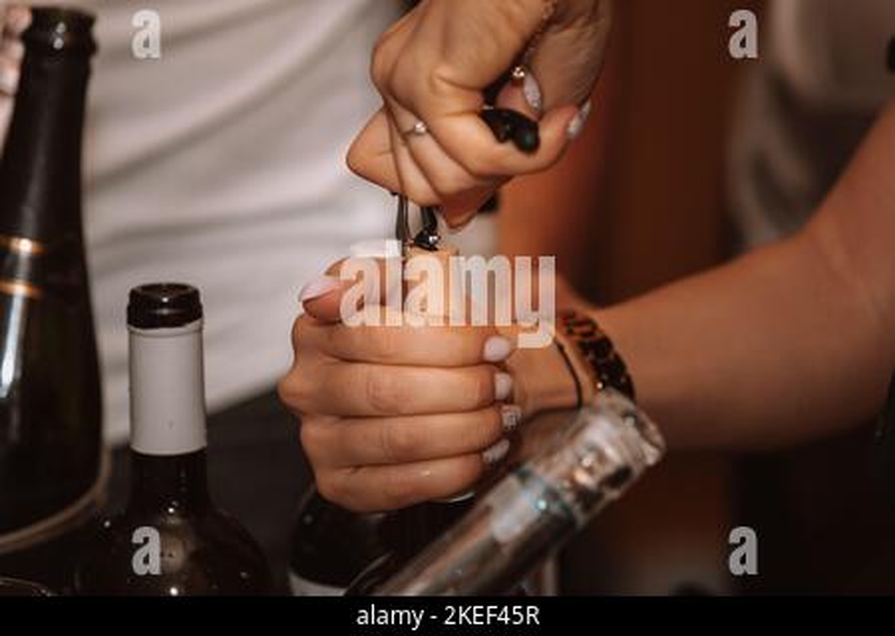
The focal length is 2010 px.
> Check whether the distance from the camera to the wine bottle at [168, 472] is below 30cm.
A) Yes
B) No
B) No
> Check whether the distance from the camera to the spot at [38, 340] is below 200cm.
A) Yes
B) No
A) Yes
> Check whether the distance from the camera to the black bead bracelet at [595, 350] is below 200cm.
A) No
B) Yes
B) Yes
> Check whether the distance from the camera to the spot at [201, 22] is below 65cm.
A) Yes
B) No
B) No
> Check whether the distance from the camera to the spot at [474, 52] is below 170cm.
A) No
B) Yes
B) Yes
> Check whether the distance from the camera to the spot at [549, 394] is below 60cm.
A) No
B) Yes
A) No
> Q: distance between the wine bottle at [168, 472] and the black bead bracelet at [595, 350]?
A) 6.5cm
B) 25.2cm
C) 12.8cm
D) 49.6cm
B) 25.2cm
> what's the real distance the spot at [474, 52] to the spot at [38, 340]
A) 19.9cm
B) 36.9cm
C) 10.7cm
B) 36.9cm
